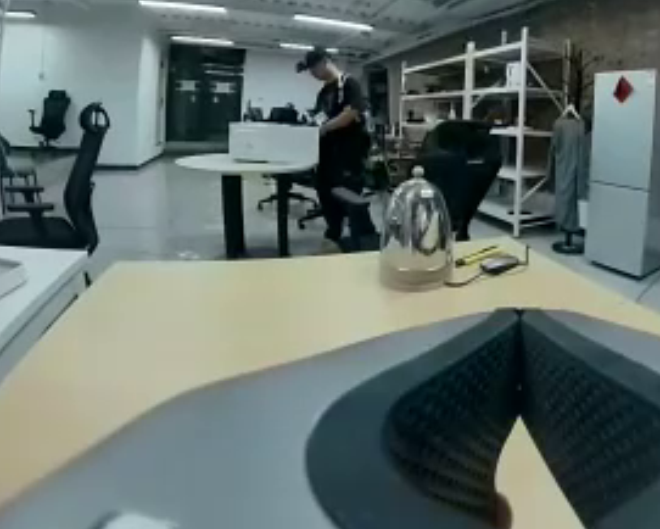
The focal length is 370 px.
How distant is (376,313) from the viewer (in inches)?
26.90

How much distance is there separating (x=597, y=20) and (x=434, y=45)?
2.949 meters

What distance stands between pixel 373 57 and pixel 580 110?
145.86 inches

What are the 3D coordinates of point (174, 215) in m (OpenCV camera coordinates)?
(-1.635, -0.429, 4.164)

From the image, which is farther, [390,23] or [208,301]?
[390,23]

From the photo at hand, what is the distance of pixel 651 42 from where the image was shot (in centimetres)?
171.5

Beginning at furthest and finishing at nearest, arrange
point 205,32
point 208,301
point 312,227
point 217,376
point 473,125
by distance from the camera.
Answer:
1. point 205,32
2. point 312,227
3. point 473,125
4. point 208,301
5. point 217,376

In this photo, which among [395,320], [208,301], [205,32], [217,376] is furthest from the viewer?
[205,32]

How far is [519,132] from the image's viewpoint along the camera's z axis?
2786mm

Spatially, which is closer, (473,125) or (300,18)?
(473,125)

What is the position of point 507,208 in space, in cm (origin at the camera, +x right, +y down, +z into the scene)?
(174.3, -50.3, 343.4)

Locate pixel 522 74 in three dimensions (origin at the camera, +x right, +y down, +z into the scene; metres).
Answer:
(1.572, -1.620, 2.592)

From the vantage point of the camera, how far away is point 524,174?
3.082 meters

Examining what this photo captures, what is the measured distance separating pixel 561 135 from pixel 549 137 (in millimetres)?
817

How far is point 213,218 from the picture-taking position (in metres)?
4.126

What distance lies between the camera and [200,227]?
3.832 meters

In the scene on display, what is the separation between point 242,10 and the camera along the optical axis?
4826mm

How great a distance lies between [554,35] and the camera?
2.687 m

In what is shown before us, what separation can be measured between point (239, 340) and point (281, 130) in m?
2.141

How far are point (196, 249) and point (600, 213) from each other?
3.192m

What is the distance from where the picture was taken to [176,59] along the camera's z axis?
18.353ft

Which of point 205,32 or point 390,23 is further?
point 205,32

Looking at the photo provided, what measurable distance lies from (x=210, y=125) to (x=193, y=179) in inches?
35.60
